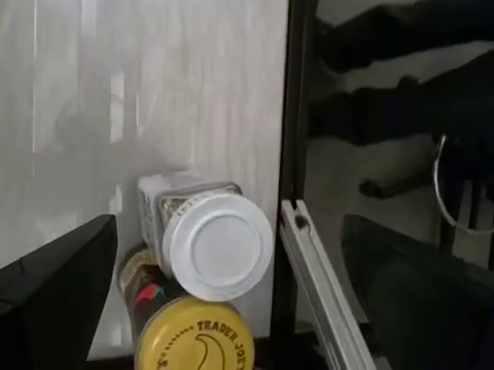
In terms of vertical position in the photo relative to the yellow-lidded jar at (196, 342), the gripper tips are further up.
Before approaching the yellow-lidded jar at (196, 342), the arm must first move 1.1 cm left and 6.5 cm down.
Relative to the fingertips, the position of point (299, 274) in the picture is lower.
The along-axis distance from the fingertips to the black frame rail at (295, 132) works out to 18.5 cm.
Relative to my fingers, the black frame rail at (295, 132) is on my right.
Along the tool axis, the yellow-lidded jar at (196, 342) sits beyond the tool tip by 2.3 cm.
